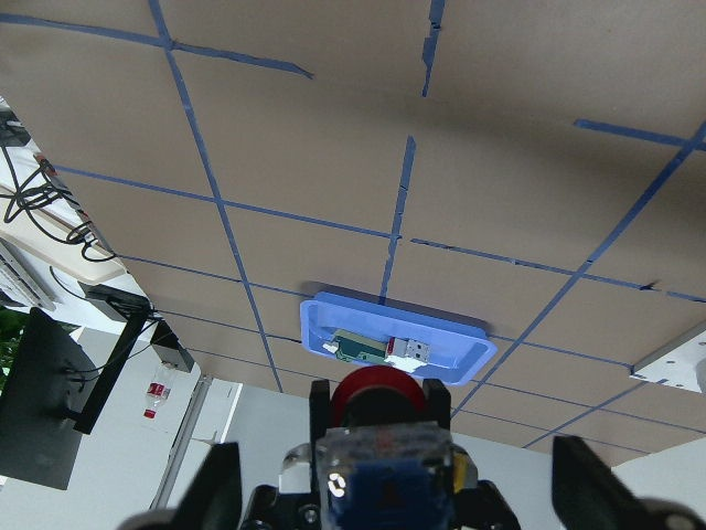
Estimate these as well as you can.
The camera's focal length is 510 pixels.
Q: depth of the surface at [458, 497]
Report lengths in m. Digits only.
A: 0.194
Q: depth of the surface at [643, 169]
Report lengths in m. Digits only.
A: 0.479
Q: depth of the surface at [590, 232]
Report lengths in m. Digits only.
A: 0.575
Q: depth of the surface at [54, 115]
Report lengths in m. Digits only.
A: 0.597
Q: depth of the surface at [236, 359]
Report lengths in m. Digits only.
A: 1.315
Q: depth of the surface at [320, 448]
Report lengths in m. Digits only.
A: 0.161
